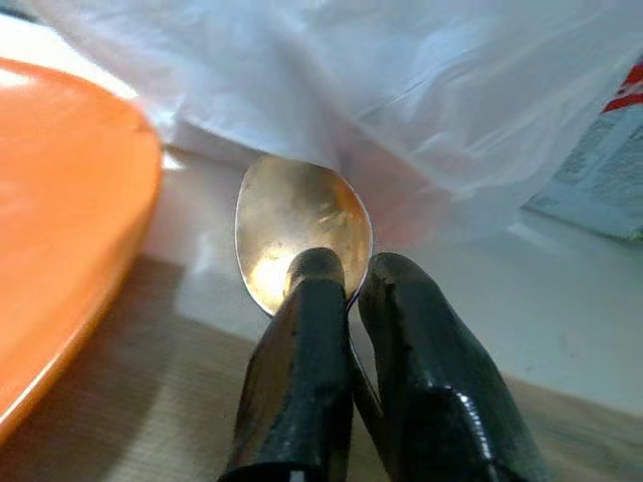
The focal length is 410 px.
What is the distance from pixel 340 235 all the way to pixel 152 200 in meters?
0.057

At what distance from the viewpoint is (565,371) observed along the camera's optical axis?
0.423ft

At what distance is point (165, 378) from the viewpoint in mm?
92

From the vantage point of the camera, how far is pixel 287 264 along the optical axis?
11.9 cm

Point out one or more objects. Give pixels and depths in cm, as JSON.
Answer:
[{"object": "metal spoon", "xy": [302, 225], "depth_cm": 12.0}]

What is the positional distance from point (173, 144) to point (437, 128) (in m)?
0.099

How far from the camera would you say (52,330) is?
0.285 ft

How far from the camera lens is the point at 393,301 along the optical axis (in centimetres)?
7.2

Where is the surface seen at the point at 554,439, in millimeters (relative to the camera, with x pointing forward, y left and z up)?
(107, -63, -54)

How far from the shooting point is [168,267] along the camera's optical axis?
115 millimetres

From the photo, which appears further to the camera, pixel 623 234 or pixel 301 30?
pixel 623 234

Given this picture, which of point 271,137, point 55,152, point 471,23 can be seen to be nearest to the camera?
point 471,23

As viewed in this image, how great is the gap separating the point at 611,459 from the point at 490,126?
0.094 m

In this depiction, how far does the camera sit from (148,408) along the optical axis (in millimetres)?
87

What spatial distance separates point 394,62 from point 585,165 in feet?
0.489

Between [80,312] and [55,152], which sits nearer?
[80,312]

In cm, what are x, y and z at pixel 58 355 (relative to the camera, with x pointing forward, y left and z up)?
(8.2, 5.4, -2.4)

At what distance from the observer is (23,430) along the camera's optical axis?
0.077 metres
